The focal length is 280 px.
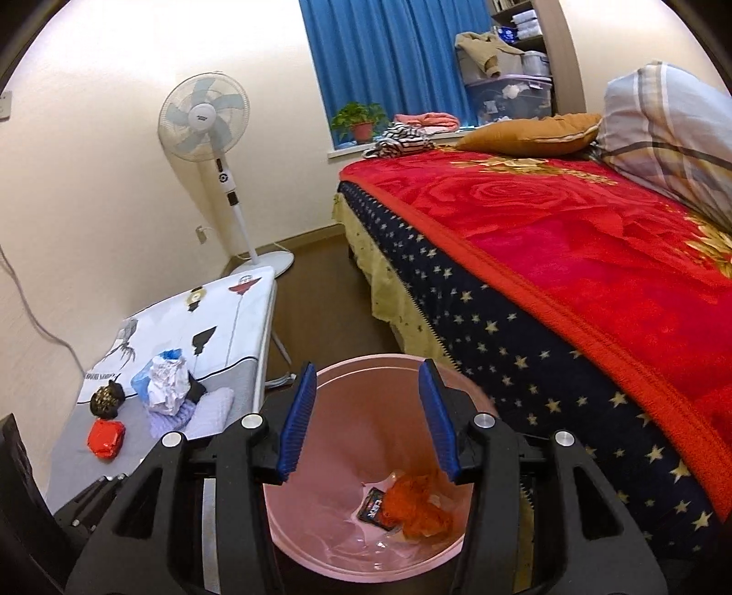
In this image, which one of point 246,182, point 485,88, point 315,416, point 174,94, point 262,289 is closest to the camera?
point 315,416

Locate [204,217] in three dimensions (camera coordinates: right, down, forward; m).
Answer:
(-0.868, -0.451, 1.296)

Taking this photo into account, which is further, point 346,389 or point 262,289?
point 262,289

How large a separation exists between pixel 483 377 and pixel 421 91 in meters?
2.359

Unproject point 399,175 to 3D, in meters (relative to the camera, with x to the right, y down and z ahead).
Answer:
(0.072, -0.270, 0.560)

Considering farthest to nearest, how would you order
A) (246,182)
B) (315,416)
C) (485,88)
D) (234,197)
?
1. (485,88)
2. (246,182)
3. (234,197)
4. (315,416)

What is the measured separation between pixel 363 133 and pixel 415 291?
1.636m

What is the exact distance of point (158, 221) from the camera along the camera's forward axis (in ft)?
2.795

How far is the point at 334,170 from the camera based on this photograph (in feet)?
4.845

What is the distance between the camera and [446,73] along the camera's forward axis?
171.1cm

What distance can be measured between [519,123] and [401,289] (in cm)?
61.6

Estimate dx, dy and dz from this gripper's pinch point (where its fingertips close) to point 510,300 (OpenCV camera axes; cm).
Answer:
(10.3, -3.7, 5.4)

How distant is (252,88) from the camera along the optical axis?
109.9 cm

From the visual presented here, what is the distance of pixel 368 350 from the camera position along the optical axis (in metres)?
0.880

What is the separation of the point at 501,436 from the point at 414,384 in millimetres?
265

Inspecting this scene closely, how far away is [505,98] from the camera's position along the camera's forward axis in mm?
1500

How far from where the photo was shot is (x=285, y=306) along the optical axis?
3.821 feet

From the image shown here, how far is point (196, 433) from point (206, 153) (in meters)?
1.286

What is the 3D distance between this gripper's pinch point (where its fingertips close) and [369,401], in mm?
234

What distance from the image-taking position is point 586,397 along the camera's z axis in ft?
0.373

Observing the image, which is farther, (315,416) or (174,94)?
(174,94)

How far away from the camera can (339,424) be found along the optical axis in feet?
1.134

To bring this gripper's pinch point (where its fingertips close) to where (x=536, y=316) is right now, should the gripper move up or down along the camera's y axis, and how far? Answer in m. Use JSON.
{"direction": "up", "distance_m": 0.027}

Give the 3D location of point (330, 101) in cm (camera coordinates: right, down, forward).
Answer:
(-26.6, -150.3, 172.2)

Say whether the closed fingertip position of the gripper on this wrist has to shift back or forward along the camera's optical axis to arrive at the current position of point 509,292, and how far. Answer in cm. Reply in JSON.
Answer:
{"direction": "forward", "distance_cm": 5.6}

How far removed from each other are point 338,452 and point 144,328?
1.748ft

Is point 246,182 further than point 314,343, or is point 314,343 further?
point 246,182
